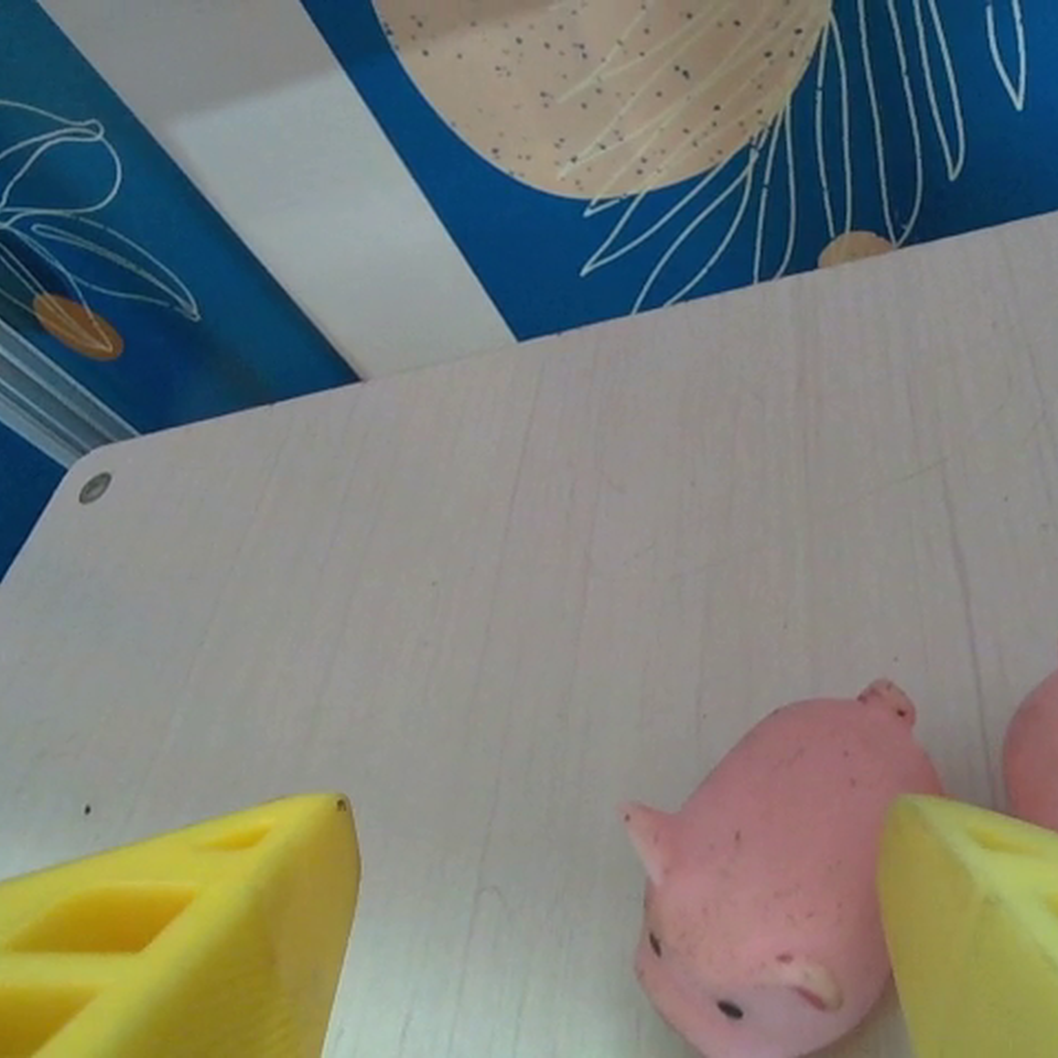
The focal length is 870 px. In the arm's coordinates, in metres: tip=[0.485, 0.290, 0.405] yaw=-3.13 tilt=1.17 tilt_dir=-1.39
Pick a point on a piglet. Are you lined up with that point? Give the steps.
Piglet: pixel (759, 957)
Going straight down, the gripper lands at: (658, 872)
Offset right in the picture: about 0.011 m
Offset up in the picture: about -0.010 m
Picture right, in the arm's axes = (cos(yaw), sin(yaw)) = (cos(-3.13), sin(-3.13)) = (-1.000, -0.012)
Picture up, in the arm's axes = (-sin(yaw), cos(yaw)) = (0.012, -1.000)
Move = offset right * picture right + offset up * picture up = 0.011 * (-1.000, -0.012) + (-0.010) * (0.012, -1.000) = (-0.011, 0.010) m
New position = tip + move = (0.485, 0.290) + (-0.011, 0.010) = (0.474, 0.300) m
Distance to move = sqrt((-0.011)^2 + 0.010^2) = 0.015 m
Lined up (within 0.02 m)? 0.015 < 0.02, so yes
